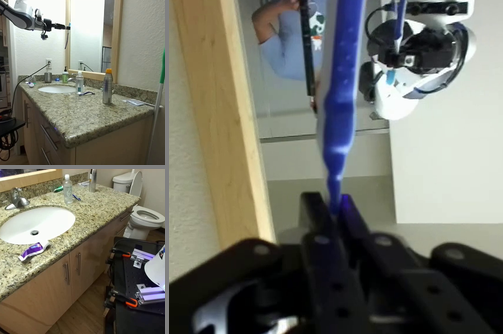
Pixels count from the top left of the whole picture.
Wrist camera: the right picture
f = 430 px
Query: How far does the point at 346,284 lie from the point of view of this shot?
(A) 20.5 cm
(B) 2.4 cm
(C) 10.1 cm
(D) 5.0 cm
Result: C
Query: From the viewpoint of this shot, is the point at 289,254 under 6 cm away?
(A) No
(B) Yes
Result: A
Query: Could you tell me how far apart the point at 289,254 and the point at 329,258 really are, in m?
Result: 0.015 m
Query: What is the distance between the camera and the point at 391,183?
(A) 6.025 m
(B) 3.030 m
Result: B
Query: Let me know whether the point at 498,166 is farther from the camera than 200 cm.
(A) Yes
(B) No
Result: A
